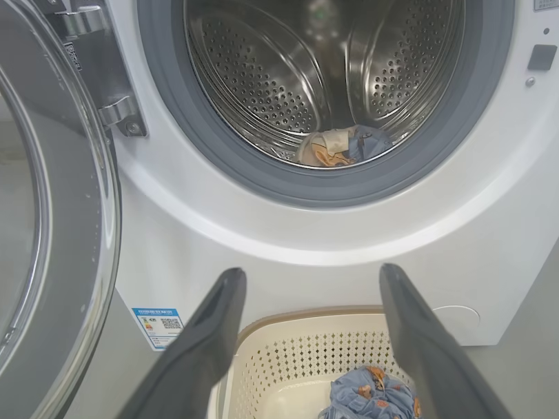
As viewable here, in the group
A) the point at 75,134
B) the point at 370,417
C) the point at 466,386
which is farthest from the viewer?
the point at 370,417

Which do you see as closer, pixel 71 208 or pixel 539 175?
pixel 71 208

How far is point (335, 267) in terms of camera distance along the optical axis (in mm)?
436

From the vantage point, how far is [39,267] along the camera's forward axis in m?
0.256

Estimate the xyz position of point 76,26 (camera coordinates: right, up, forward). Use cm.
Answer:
(-15.9, 14.5, 28.4)

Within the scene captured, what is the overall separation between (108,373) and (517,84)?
682 millimetres

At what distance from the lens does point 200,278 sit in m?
0.467

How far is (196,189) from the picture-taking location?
40.5 centimetres

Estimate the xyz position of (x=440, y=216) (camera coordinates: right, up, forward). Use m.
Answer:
(0.193, -0.008, 0.391)

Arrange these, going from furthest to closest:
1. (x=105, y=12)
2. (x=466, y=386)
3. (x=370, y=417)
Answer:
(x=370, y=417) > (x=105, y=12) > (x=466, y=386)

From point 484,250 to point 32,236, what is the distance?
0.453m

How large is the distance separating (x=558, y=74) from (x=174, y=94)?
36.7cm

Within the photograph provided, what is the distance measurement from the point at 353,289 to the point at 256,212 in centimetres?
17.1

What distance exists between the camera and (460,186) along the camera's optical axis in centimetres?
36.8

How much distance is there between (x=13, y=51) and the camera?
0.180 m

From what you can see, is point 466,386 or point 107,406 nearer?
point 466,386

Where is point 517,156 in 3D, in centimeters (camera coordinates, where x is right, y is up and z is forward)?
(25.3, 5.7, 33.5)

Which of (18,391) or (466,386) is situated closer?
(466,386)

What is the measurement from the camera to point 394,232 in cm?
41.4

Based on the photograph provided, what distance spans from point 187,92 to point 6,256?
0.199m

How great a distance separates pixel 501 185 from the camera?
35.0 cm

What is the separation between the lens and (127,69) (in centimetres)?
33.4

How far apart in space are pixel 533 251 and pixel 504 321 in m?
0.144
